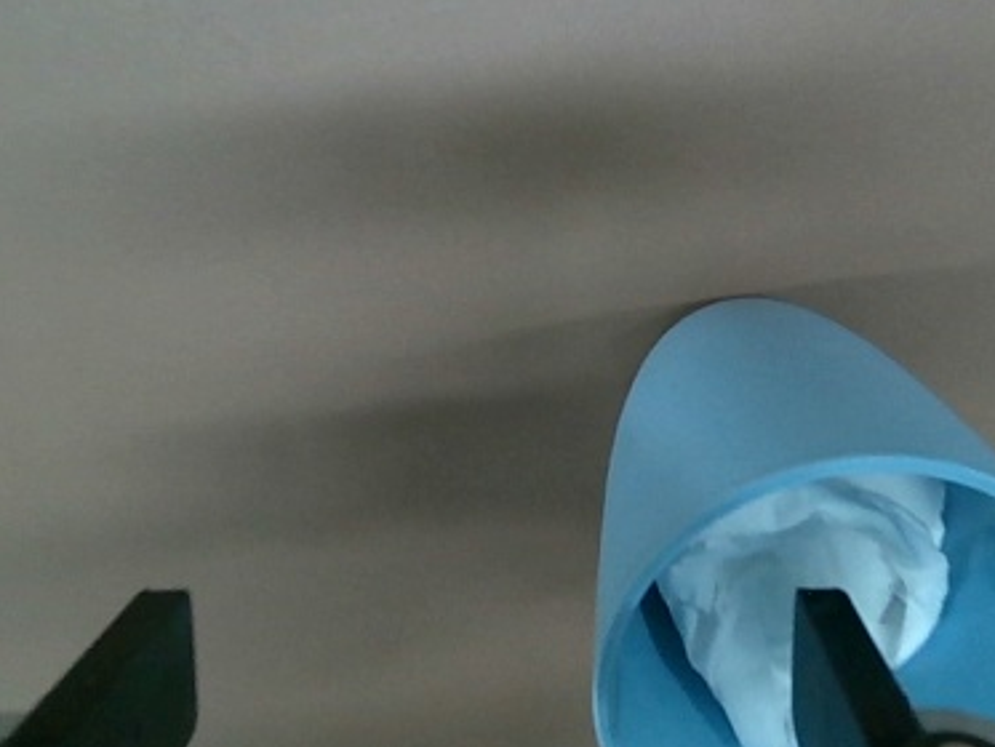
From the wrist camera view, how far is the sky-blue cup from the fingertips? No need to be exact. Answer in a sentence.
That's about 6 cm.
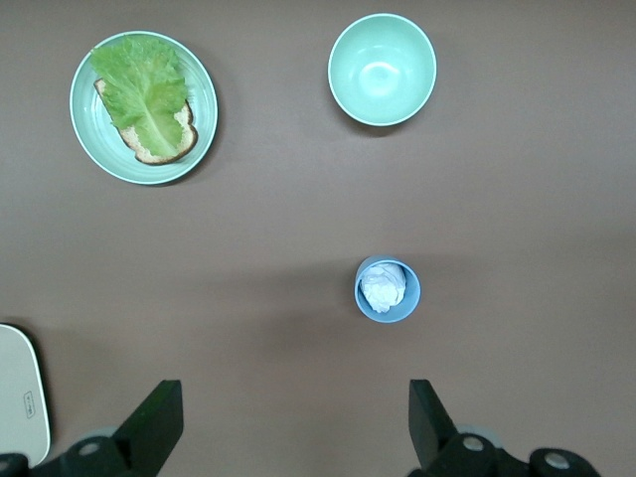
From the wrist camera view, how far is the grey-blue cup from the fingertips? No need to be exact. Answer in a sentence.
That's about 35 cm.
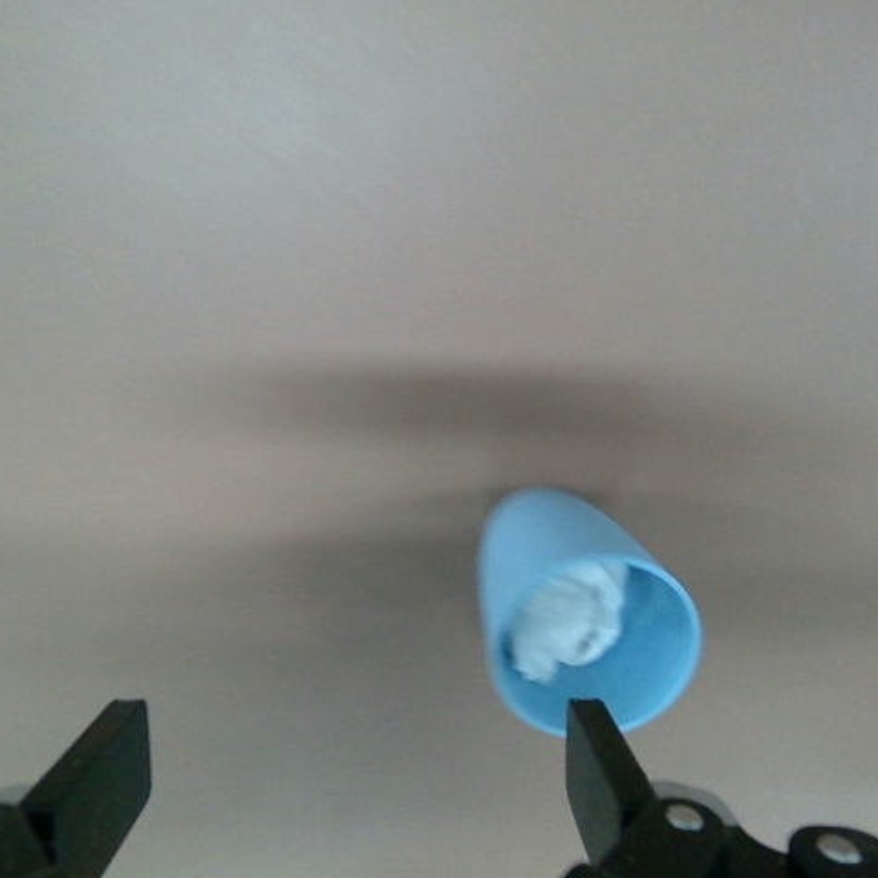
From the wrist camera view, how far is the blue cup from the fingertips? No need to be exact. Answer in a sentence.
That's about 15 cm.
